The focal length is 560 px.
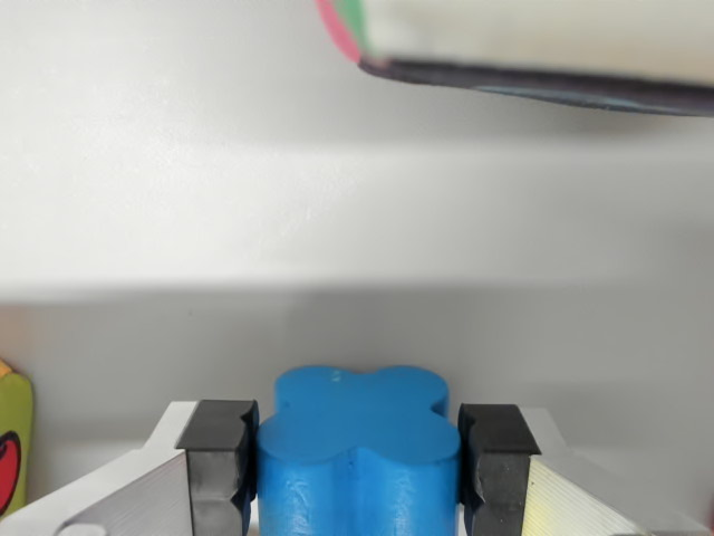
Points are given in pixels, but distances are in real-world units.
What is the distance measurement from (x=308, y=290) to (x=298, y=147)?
0.031m

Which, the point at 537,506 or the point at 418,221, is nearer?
the point at 537,506

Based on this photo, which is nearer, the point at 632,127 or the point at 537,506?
the point at 537,506

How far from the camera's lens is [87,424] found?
0.134m

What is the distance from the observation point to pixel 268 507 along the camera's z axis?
9.8 cm

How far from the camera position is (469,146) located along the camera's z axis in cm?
11.5

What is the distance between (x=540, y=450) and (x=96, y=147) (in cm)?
10.3

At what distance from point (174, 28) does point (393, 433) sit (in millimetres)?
87

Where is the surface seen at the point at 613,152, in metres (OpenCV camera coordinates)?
(0.050, -0.024, 0.115)

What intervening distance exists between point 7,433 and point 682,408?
0.150 meters

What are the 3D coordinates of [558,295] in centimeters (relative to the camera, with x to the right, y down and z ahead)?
(4.2, 0.5, 12.4)

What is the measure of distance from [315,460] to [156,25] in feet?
0.284

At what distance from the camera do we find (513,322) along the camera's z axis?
4.94 inches

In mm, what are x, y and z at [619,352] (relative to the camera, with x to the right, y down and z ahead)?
(57, 18, 127)

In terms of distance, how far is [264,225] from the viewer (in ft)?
0.395

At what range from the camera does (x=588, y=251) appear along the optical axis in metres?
0.121

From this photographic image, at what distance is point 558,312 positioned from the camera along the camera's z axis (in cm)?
12.5

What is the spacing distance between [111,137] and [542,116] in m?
0.087

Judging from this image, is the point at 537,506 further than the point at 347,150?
No

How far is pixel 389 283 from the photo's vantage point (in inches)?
4.86

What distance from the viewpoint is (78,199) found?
0.119 m
